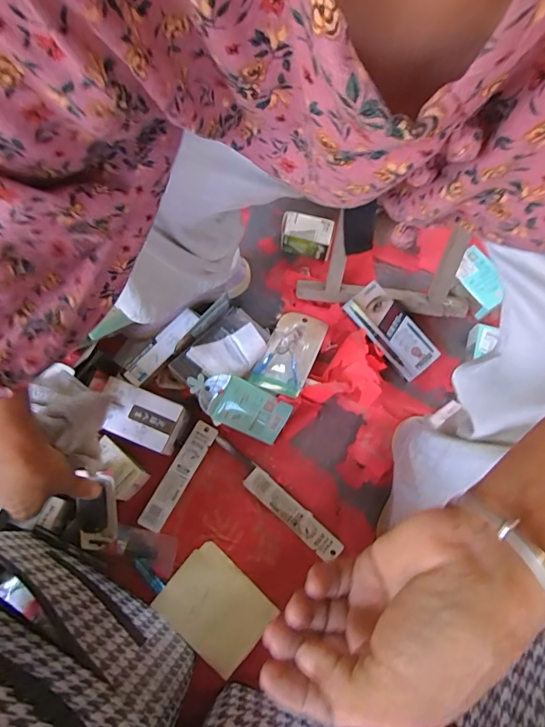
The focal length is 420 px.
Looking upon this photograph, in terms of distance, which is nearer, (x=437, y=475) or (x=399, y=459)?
(x=437, y=475)

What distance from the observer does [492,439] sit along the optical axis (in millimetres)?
337

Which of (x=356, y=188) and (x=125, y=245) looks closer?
(x=356, y=188)

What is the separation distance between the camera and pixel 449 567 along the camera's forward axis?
6.61 inches

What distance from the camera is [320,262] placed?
2.454 feet

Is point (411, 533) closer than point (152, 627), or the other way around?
point (411, 533)

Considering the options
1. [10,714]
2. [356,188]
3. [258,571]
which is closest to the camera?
[356,188]

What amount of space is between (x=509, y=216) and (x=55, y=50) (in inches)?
8.89

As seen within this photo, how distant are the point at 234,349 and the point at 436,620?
51.3 cm

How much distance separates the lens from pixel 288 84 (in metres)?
0.215

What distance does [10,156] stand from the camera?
211 mm

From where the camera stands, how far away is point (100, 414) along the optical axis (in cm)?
45.8

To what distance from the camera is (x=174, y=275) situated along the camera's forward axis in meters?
0.606

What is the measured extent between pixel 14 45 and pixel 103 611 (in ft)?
1.709

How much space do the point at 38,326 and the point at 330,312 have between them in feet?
1.662

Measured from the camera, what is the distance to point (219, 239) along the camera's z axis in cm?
43.3

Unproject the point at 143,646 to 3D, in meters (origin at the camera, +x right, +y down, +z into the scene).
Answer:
(-0.148, 0.325, 0.486)

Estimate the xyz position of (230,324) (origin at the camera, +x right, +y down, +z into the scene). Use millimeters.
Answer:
(-66, -61, 668)

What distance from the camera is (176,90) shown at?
205 millimetres

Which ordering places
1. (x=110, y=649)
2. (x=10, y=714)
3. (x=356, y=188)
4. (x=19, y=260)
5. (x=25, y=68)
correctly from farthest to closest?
(x=110, y=649), (x=10, y=714), (x=19, y=260), (x=356, y=188), (x=25, y=68)

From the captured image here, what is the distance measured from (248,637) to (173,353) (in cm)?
41.3

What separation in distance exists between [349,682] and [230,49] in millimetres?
268

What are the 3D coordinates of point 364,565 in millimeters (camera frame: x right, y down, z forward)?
(47, 104, 217)
